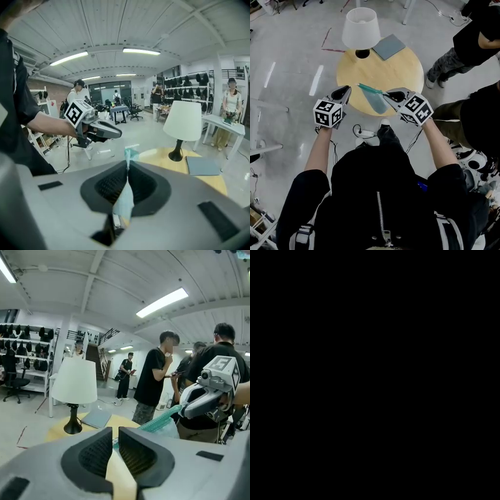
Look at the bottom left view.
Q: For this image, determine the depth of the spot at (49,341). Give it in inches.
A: 70.8 inches
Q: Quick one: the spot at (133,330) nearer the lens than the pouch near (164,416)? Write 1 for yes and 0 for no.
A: 0
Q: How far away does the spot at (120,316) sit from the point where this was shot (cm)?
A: 286.9 centimeters
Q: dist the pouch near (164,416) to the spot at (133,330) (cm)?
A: 391.1 centimeters
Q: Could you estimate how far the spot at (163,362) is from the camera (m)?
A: 0.894 meters
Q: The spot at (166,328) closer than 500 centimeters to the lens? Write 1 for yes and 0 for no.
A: 1
